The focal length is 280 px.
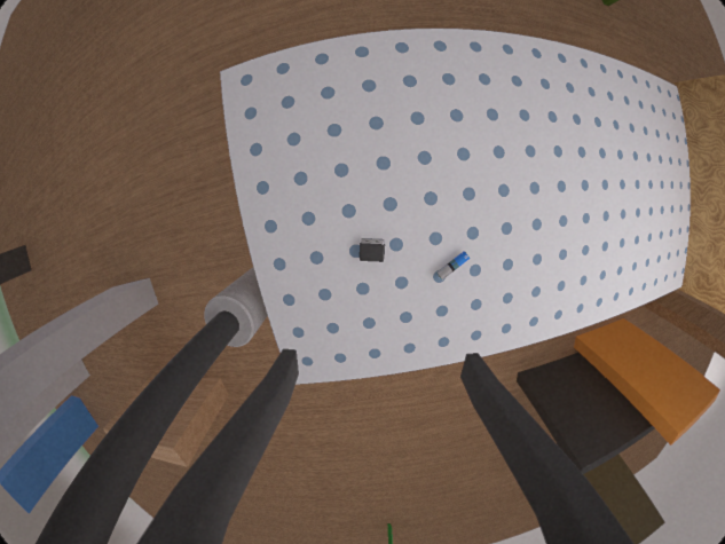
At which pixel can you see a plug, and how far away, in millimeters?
[371,250], 370 millimeters

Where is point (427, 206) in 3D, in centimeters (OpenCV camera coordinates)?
(8.8, -8.8, 36.2)

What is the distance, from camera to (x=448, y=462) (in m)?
1.504

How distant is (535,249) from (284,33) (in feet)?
3.967

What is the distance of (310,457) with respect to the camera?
4.888 feet

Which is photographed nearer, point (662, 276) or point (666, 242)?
point (666, 242)

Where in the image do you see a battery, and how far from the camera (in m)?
(452,265), 0.371 m

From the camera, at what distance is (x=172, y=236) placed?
108.5cm

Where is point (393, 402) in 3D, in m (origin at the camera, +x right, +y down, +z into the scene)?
(0.160, 0.675, 1.327)

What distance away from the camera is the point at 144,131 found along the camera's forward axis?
0.931 m

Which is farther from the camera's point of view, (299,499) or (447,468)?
(299,499)

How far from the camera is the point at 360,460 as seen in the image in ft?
4.887

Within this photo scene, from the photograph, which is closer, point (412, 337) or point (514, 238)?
point (514, 238)

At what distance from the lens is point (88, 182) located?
98.8 centimetres

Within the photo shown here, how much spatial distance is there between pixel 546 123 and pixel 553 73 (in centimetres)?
9.6

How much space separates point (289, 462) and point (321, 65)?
79.35 inches

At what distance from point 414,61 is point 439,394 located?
1407 mm

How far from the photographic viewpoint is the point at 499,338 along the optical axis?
421 millimetres

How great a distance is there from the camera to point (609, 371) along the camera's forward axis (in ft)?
2.980
